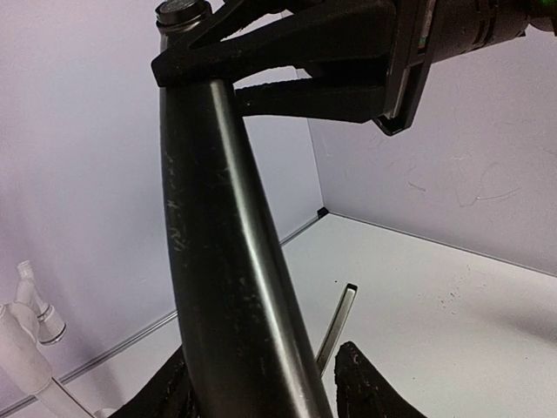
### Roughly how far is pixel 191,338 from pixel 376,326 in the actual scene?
approx. 18.0 in

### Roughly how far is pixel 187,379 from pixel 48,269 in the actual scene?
approx. 21.6 in

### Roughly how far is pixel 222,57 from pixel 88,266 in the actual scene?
approx. 21.9 in

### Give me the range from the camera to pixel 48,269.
approx. 17.3 in

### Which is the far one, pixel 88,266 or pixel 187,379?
pixel 88,266

